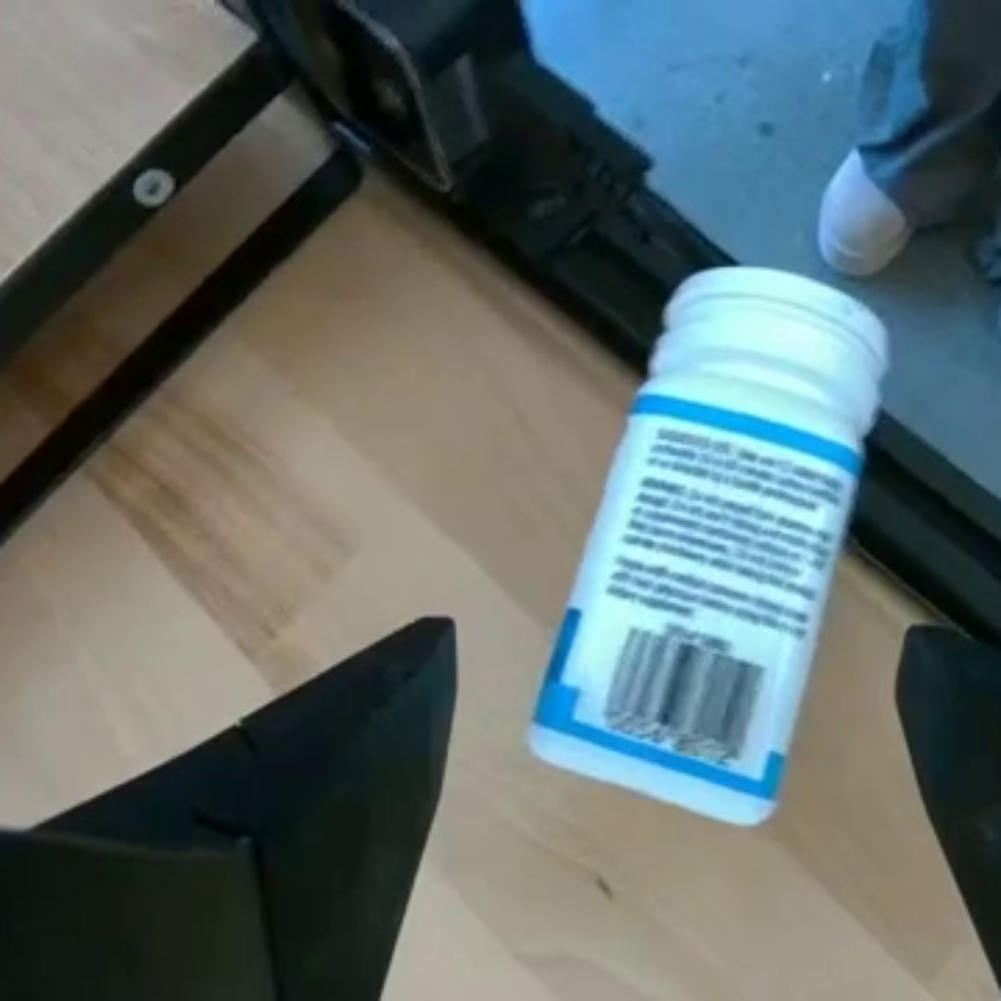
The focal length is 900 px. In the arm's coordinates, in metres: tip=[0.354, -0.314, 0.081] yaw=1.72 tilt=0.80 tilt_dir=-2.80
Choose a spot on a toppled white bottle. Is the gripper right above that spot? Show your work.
Toppled white bottle: pixel (718, 546)
Where the gripper would land: (703, 709)
Gap right in the image ≈ 0.004 m
Gap up in the image ≈ 0.025 m
Image right, in the arm's axes = (cos(yaw), sin(yaw)) = (cos(1.72), sin(1.72)) = (-0.149, 0.989)
Image up, in the arm's axes = (-sin(yaw), cos(yaw)) = (-0.989, -0.149)
Move = gap right × image right + gap up × image up = 0.004 × (-0.149, 0.989) + 0.025 × (-0.989, -0.149) = (-0.025, 0.000) m
Goal = tip + move = (0.354, -0.314) + (-0.025, 0.000) = (0.329, -0.314) m
Length of the move = √((-0.025)² + 0.000²) = 0.025 m
Lined up (within 0.02 m)? 0.025 ≥ 0.02, so no
